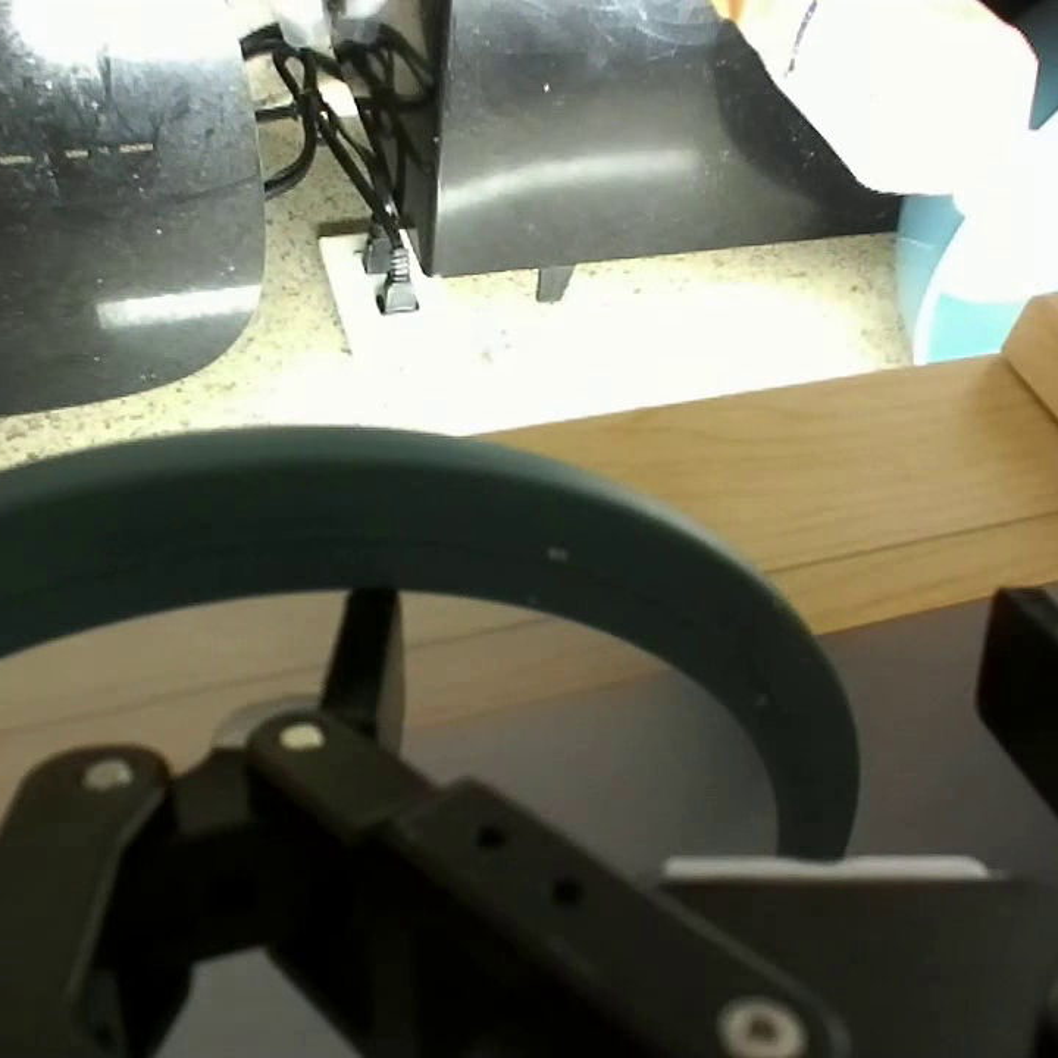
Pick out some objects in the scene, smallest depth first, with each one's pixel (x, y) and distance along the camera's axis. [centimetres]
1. black appliance: [547, 134], 54.5 cm
2. black power cord: [388, 78], 60.6 cm
3. white power strip: [432, 328], 66.7 cm

